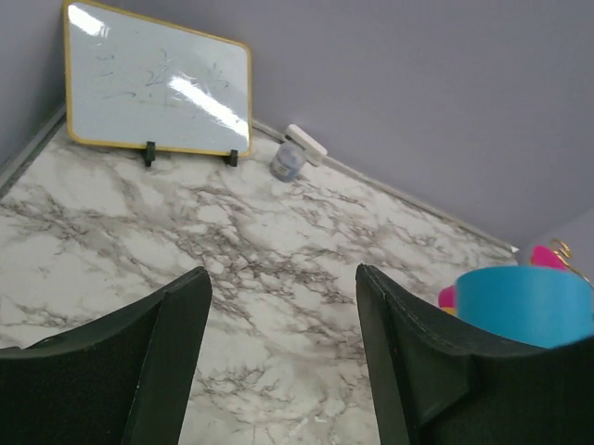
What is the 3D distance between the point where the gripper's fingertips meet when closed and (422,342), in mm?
82

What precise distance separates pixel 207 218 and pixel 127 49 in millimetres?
290

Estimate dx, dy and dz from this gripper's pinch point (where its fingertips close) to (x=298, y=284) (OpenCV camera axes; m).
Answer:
(0.004, 0.077, 0.464)

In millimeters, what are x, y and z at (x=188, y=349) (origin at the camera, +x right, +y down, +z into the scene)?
(-37, 40, 119)

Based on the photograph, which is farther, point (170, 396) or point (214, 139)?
point (214, 139)

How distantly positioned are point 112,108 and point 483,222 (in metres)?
0.920

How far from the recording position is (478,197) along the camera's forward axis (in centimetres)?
91.9

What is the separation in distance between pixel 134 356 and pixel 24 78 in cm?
58.3

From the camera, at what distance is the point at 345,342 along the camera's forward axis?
23.40 inches

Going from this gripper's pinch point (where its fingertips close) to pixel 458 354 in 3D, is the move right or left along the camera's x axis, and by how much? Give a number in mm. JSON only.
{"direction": "right", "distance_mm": 32}

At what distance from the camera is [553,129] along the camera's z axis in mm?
749

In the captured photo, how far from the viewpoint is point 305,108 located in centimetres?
77.1

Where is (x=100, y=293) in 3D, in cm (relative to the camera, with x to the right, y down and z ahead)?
(-25.4, 8.4, 45.8)

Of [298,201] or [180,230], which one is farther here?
[298,201]

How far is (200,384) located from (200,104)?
1.476 ft

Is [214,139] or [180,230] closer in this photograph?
[180,230]

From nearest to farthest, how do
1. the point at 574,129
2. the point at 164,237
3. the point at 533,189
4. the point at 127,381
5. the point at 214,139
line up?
the point at 127,381
the point at 164,237
the point at 214,139
the point at 574,129
the point at 533,189

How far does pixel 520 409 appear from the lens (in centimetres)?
4.7

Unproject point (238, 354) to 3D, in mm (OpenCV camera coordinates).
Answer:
(-85, 176, 501)

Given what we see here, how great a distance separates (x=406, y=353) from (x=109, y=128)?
1.935 ft

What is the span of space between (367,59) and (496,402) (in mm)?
716

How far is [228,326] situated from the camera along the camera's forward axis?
0.515 m

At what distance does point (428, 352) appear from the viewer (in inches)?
2.78

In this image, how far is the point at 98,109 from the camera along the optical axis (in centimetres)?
54.1

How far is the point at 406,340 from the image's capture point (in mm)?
84

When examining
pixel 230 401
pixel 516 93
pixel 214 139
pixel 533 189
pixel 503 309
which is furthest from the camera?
pixel 533 189

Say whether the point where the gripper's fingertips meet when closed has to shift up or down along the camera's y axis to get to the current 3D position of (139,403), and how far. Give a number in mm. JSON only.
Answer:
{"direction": "down", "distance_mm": 22}
